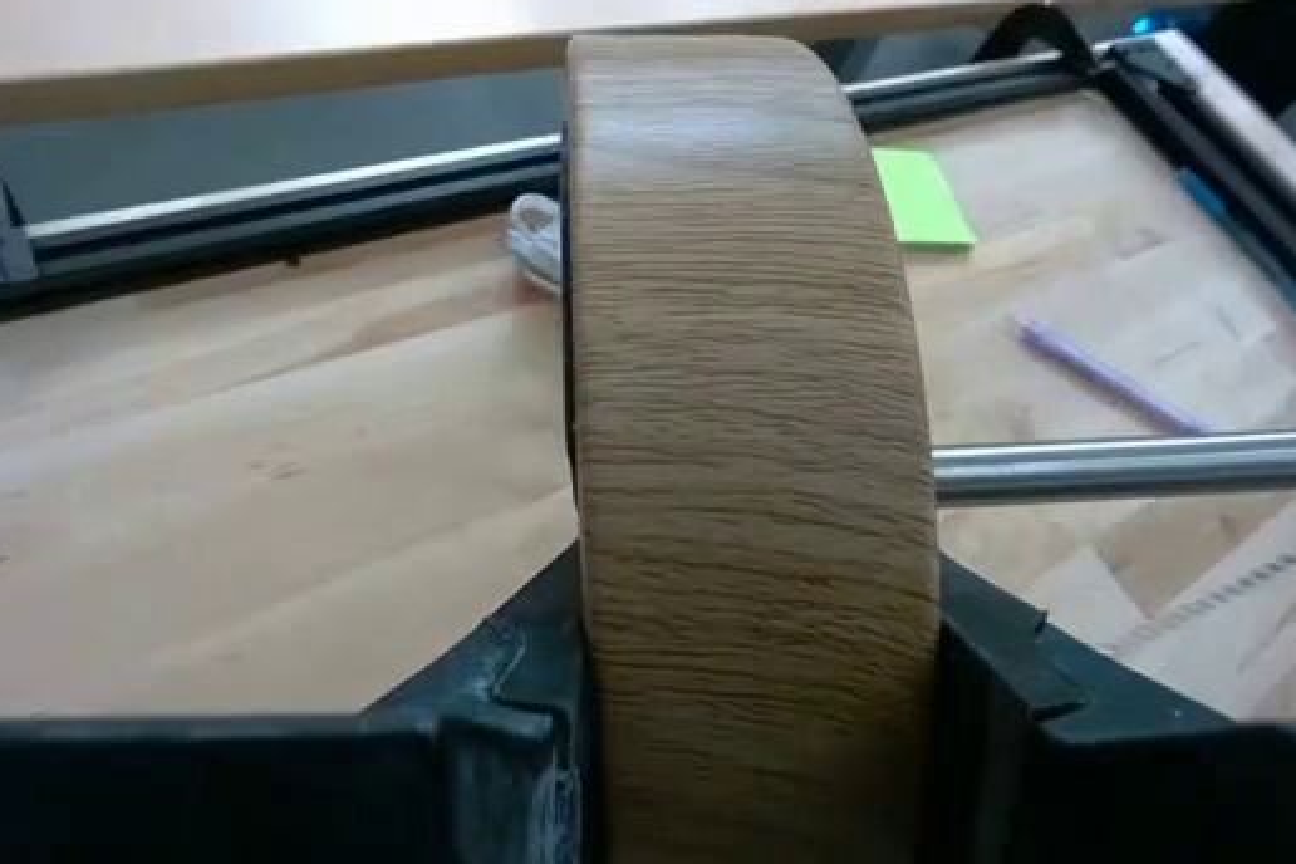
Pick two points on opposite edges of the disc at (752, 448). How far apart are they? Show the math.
Physical span ≈ 3.4 cm
Endpoints: (574, 464), (927, 433)
Apparent span = √((927 - 574)² + (464 - 433)²) = 354 px
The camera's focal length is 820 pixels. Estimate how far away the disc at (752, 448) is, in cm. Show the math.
Depth = focal length · physical span / apparent span = 820 · 3.4 / 354 = 7.9 cm
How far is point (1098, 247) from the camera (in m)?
0.531
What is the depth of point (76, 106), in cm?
39.8
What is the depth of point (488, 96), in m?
0.491
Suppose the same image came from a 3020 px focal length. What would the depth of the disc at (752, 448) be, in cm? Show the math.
Depth = focal length · physical span / apparent span = 3020 · 3.4 / 354 = 29.0 cm
